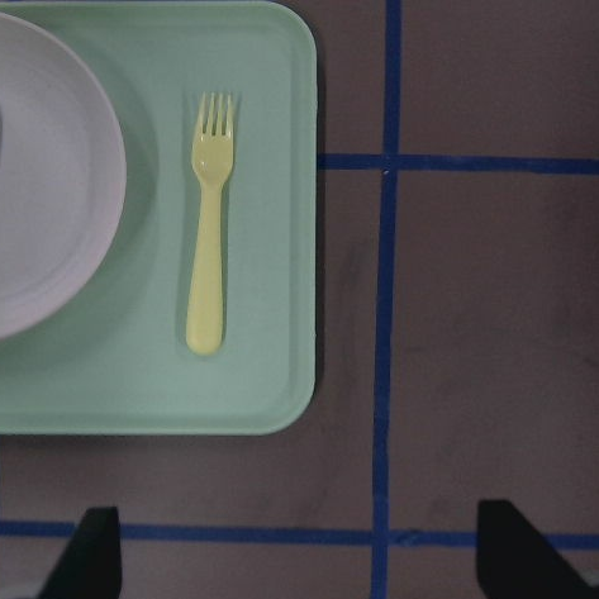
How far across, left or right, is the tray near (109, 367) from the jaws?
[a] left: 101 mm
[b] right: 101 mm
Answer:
a
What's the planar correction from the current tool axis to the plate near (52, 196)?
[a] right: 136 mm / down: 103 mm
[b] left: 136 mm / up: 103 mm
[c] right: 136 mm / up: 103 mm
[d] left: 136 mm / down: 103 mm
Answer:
b
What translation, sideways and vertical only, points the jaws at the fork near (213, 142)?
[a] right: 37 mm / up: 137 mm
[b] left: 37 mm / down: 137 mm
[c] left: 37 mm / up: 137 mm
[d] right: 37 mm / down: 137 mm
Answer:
c
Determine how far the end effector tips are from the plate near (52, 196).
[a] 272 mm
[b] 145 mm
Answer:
a
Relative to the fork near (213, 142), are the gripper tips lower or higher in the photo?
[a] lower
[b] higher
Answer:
a
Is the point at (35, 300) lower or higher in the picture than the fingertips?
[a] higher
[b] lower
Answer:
a
